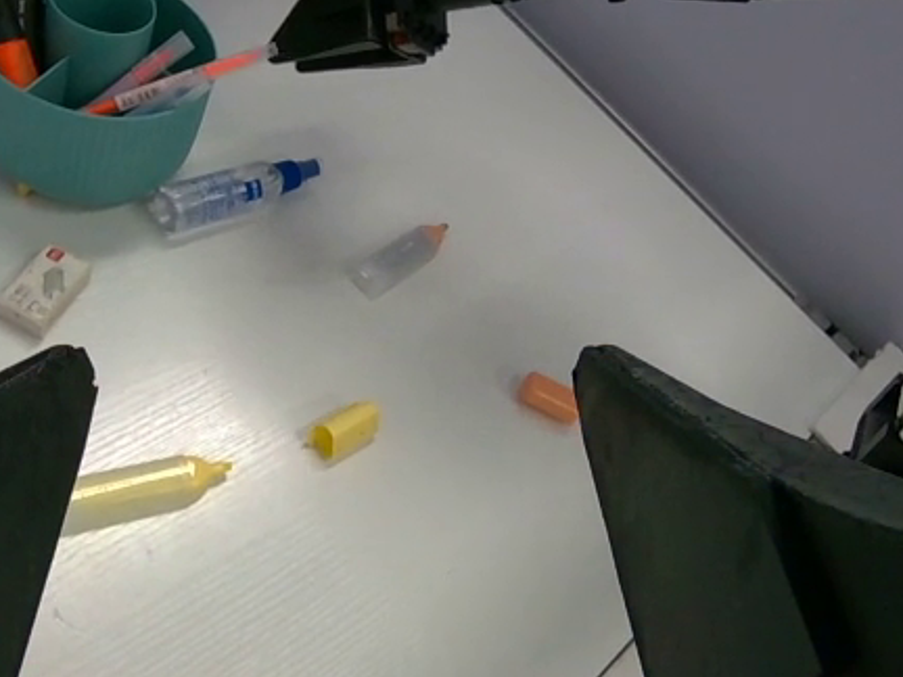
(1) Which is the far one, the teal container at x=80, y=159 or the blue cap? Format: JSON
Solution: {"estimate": "blue cap"}
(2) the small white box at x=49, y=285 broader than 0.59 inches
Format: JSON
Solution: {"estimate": true}
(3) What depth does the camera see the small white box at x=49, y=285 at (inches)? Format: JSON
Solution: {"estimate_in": 18.4}
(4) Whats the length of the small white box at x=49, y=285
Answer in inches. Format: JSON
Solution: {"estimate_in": 2.1}
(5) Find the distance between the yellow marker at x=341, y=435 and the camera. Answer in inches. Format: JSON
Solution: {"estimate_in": 18.8}
